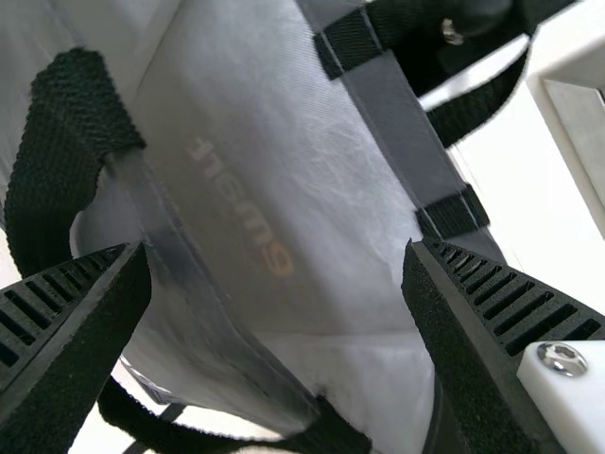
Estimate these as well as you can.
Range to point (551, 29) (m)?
Around 0.283 meters.
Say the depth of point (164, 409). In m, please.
Around 0.447 meters.
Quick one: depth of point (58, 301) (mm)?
I'd estimate 82 millimeters.
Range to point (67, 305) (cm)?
About 8.1 centimeters from the camera.
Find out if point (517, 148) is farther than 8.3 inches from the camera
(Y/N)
Y.
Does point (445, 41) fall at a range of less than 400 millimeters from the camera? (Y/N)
Y.
